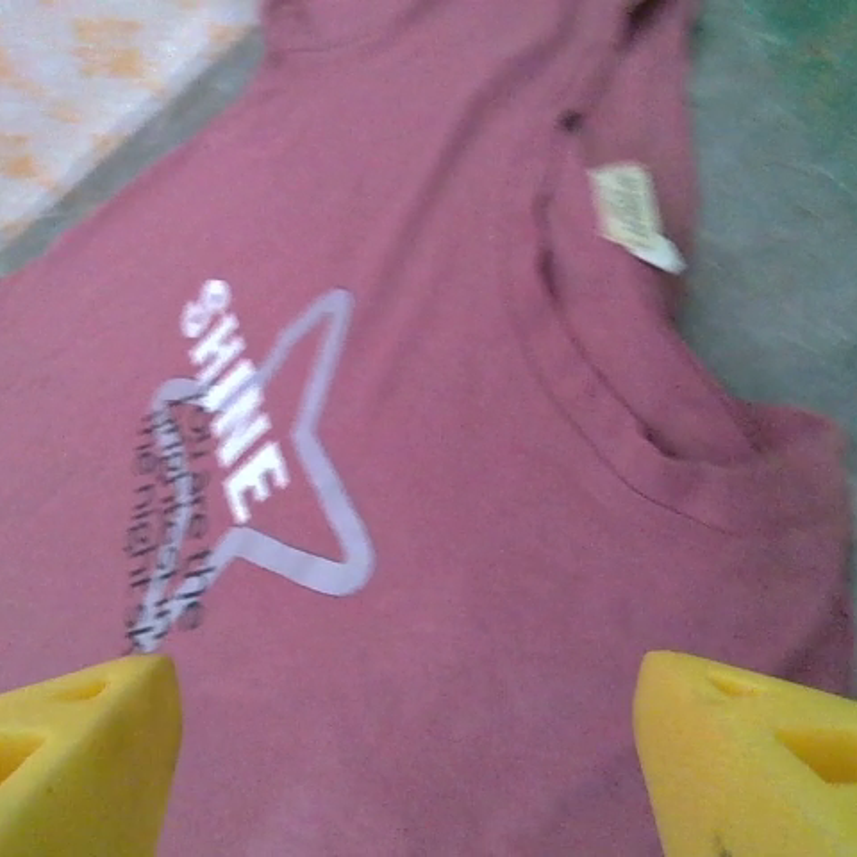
Question: On which side should I place a label so it sits over the small white label at (624, 197), right or left?
Answer: right

Question: Which side edge of the image, right or left, would the small white label at (624, 197) reach first if pushed sideways along the shortest route out?
Answer: right

